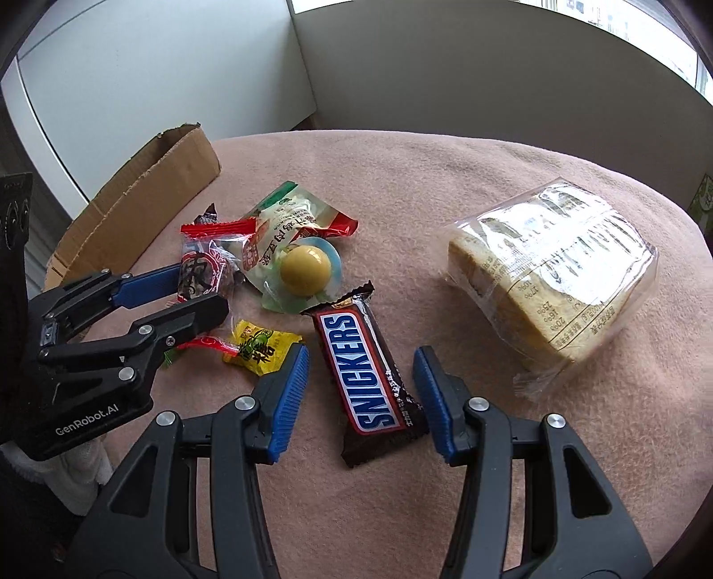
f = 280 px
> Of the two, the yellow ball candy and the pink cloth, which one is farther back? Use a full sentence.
Between the yellow ball candy and the pink cloth, the more distant from the lens is the yellow ball candy.
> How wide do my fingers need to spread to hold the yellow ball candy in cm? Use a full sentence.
The estimated width of the yellow ball candy is 2.9 centimetres.
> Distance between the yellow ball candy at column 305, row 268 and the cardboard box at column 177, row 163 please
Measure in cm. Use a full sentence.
The direct distance between the yellow ball candy at column 305, row 268 and the cardboard box at column 177, row 163 works out to 20.1 centimetres.
